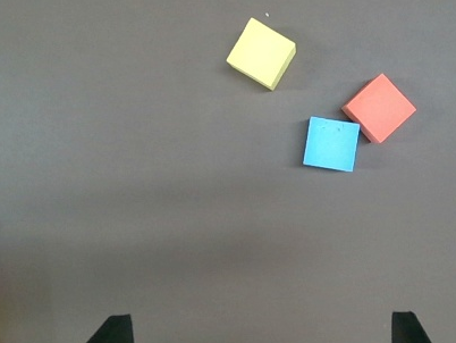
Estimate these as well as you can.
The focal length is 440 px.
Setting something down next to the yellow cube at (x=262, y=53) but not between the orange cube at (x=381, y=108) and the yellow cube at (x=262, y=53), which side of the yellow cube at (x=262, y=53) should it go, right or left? Left.
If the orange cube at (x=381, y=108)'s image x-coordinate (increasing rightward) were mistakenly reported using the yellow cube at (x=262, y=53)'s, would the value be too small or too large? Too small.
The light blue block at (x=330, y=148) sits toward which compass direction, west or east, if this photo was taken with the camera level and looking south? West.
